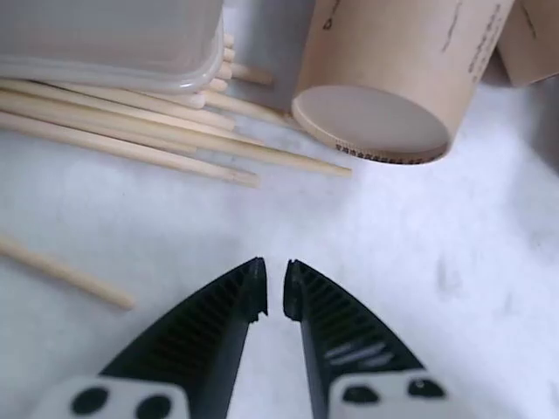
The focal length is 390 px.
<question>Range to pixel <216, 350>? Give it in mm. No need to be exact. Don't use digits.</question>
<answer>Ninety millimetres.</answer>
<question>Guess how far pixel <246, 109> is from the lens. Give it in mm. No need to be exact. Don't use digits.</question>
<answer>One hundred fifty millimetres.</answer>
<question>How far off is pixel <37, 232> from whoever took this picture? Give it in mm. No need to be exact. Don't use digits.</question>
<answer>One hundred twenty-nine millimetres.</answer>
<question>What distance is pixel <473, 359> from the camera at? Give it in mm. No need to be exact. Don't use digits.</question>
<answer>One hundred sixty-four millimetres.</answer>
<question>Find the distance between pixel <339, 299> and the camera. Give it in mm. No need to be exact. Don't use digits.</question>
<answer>One hundred nine millimetres.</answer>
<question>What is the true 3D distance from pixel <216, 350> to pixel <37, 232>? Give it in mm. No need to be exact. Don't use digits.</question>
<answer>Eighty millimetres.</answer>
